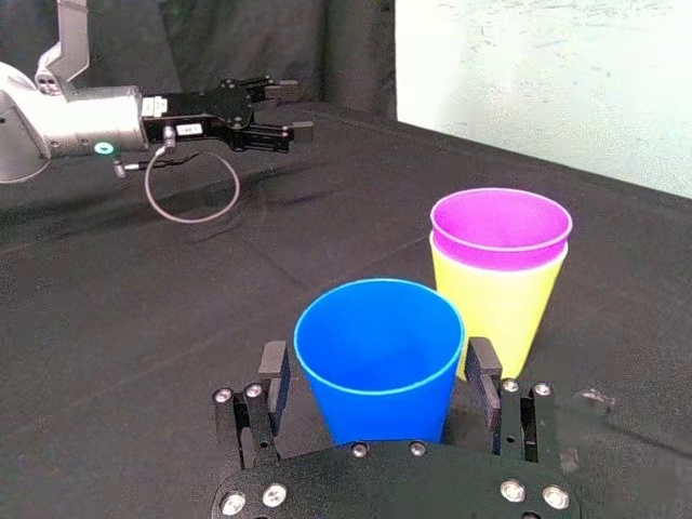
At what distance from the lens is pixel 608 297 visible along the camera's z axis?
28.8 centimetres

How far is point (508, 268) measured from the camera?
0.592 feet

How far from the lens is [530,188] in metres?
0.44

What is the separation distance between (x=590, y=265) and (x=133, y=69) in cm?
74.4

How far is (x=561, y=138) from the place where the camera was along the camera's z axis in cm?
76.2

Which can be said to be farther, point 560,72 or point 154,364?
point 560,72

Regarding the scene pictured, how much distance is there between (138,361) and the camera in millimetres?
277

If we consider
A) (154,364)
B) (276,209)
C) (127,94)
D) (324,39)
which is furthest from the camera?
(324,39)

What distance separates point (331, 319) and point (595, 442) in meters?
0.14

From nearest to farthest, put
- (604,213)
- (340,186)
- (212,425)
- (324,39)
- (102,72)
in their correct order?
(212,425)
(604,213)
(340,186)
(102,72)
(324,39)

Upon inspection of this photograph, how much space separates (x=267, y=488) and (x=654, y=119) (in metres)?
0.75

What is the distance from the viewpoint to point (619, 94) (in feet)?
2.14

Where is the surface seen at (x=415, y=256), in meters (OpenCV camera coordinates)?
(0.054, -0.008, 0.353)

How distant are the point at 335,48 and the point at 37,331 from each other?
30.33 inches

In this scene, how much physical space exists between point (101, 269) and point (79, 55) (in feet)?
0.57

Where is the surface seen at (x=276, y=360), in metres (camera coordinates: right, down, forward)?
(-0.030, 0.038, 0.171)

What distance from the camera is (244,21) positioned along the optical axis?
0.76 metres

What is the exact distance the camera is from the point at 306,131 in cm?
38.9

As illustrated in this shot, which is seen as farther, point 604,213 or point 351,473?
point 604,213

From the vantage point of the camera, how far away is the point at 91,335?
304mm

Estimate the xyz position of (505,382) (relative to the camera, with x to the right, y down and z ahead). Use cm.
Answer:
(5.8, 4.3, 15.8)

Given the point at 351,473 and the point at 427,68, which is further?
the point at 427,68

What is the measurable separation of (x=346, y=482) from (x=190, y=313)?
0.766 feet
